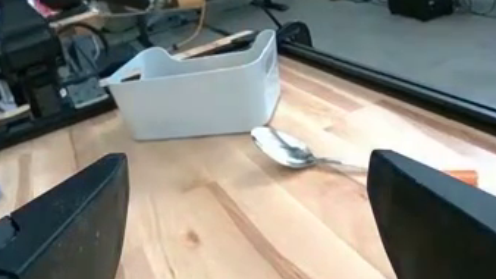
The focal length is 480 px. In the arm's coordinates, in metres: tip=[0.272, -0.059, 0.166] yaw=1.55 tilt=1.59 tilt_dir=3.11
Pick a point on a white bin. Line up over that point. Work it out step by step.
White bin: pixel (192, 87)
Where the gripper would land: below the image
Gap right in the image ≈ -0.060 m
Gap up in the image ≈ 0.405 m
Image right, in the arm's axes = (cos(yaw), sin(yaw)) = (cos(1.55), sin(1.55)) = (0.021, 1.000)
Image up, in the arm's axes = (-sin(yaw), cos(yaw)) = (-1.000, 0.021)
Move = gap right × image right + gap up × image up = -0.060 × (0.021, 1.000) + 0.405 × (-1.000, 0.021) = (-0.406, -0.051) m
New position = tip + move = (0.272, -0.059) + (-0.406, -0.051) = (-0.134, -0.110) m
Length of the move = √((-0.406)² + (-0.051)²) = 0.409 m
Lined up already (within 0.02 m)? 0.409 ≥ 0.02, so no
